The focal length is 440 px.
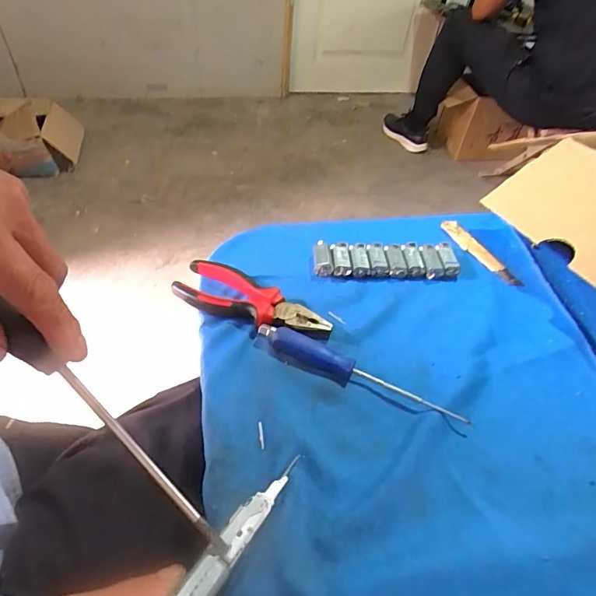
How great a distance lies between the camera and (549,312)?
0.453 m

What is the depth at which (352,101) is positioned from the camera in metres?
2.159

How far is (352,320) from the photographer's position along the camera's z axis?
0.426m

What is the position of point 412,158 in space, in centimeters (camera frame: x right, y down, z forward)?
(51.2, -62.4, 194.8)

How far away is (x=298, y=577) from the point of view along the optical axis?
0.903ft

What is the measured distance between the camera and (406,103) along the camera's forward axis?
2.049 metres

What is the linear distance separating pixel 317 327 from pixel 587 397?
0.818ft

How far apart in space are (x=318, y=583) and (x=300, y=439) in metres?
0.095

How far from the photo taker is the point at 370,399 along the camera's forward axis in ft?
1.217

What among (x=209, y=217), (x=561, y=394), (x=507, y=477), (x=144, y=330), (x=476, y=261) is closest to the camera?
(x=507, y=477)

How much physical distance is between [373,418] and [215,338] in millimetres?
157

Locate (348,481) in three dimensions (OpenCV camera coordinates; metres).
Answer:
(0.038, 0.135, 0.322)

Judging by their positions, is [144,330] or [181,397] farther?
[144,330]

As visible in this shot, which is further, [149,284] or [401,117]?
[401,117]

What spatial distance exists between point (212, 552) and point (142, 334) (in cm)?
110.0

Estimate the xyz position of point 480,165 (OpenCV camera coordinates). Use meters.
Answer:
(0.771, -0.560, 1.843)

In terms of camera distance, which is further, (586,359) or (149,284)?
(149,284)

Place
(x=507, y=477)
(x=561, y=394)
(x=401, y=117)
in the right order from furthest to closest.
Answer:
1. (x=401, y=117)
2. (x=561, y=394)
3. (x=507, y=477)

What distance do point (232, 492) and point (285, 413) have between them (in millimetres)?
71

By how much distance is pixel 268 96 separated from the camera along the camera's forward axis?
7.389 ft

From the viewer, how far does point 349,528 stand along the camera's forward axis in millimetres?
300

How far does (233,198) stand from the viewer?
1669 mm

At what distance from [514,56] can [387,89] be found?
970 millimetres
